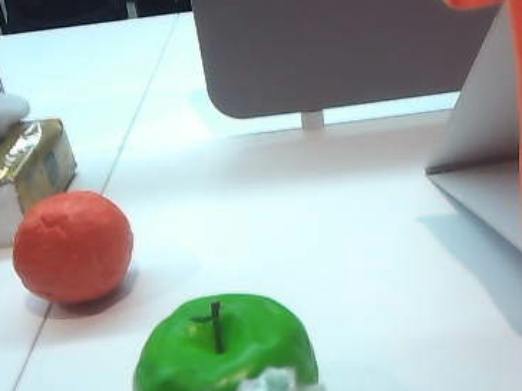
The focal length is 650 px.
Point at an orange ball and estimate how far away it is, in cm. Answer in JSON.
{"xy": [73, 241], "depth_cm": 39.0}
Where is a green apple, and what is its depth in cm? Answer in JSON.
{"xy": [217, 343], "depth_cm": 27.5}
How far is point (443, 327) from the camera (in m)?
0.365
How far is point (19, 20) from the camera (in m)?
2.842
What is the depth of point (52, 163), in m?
0.560
